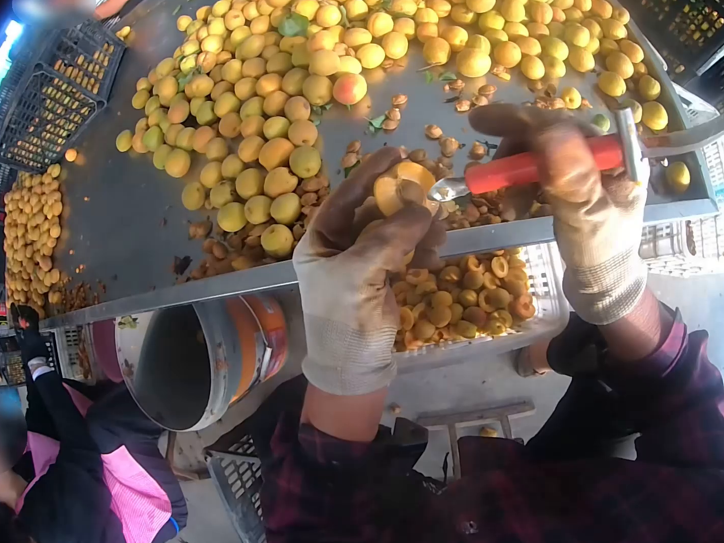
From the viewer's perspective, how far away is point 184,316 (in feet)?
1.496

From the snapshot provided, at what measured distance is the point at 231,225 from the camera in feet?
1.278

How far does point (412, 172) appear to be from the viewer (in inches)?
7.67

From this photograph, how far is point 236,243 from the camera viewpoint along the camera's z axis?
0.399 meters

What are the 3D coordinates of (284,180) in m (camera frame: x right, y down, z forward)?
(-0.100, -0.113, 0.374)

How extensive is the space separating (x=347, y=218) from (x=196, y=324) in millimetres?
378

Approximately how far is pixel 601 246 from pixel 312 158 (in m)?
0.337

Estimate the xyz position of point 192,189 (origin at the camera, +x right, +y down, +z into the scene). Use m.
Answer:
(-0.263, -0.122, 0.412)

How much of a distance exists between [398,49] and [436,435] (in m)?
0.827

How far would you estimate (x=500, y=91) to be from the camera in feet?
1.225

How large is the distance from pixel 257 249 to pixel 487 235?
0.278m

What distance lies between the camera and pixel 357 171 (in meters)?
0.201

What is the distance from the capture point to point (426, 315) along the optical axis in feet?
1.853

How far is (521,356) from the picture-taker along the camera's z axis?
26.49 inches

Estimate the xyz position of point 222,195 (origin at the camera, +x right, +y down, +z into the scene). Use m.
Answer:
(-0.196, -0.102, 0.390)

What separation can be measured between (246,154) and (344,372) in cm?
33.8

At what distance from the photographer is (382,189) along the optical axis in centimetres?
19.8
